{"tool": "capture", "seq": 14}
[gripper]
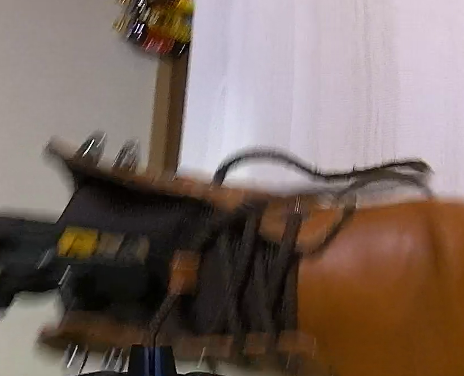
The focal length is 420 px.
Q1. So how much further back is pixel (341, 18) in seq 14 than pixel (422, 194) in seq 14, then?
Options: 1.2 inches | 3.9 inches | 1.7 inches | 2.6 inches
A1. 2.6 inches

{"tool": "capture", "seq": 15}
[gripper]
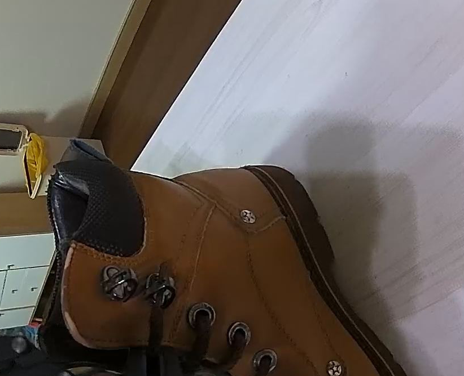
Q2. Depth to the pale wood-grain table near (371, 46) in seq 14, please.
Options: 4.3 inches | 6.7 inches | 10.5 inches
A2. 10.5 inches

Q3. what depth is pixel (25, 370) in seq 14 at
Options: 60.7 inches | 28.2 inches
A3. 60.7 inches

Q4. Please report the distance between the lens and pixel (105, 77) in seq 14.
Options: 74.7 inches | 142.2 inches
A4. 74.7 inches

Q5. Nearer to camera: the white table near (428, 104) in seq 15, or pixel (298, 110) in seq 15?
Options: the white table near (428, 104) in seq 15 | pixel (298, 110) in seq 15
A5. the white table near (428, 104) in seq 15

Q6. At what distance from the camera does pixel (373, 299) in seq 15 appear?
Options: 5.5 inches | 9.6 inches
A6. 9.6 inches

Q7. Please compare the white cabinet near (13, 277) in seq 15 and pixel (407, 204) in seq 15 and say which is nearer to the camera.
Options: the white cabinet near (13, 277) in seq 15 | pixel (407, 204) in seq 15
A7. pixel (407, 204) in seq 15

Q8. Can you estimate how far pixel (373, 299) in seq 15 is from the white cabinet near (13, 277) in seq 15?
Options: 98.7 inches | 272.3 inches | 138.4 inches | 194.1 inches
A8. 98.7 inches

